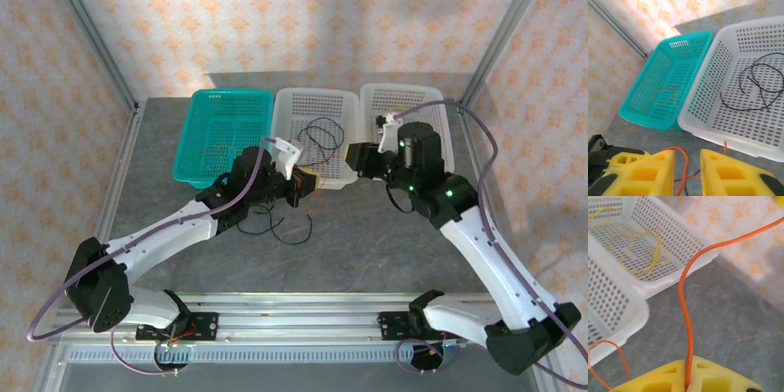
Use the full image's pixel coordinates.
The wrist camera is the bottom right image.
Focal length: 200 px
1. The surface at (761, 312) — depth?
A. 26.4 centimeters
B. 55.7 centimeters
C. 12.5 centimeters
B
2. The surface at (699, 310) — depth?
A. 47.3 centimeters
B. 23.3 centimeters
A
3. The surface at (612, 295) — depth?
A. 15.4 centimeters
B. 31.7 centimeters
B
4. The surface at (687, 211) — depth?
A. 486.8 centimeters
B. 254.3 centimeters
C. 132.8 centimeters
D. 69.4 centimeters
D
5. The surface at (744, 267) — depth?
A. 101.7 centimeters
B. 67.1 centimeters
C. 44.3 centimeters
B
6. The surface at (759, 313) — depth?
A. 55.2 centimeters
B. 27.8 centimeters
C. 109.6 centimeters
A
